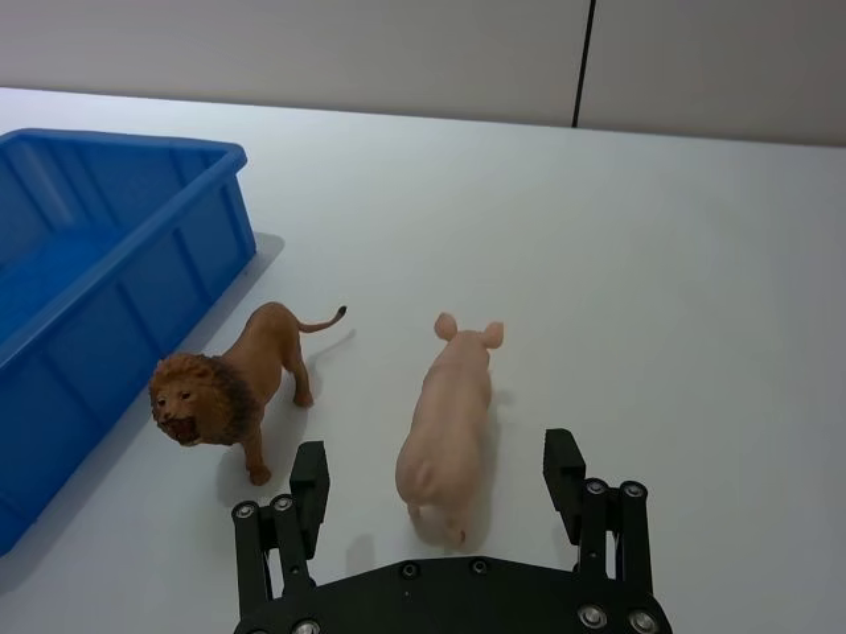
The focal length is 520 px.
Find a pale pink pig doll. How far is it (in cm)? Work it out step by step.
Location: (450, 416)
Edges: (412, 417), (486, 435)
Size in the image = √((486 − 412)² + (435 − 417)²) = 76 px
Actual size ≈ 2.8 cm
Depth = focal length × actual size ÷ size in the image = 520 × 2.8 ÷ 76 = 19.2 cm
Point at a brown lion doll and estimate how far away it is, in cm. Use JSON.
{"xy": [231, 377], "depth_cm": 19.2}
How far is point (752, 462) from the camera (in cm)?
22.4
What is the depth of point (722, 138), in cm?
44.9
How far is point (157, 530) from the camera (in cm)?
21.2
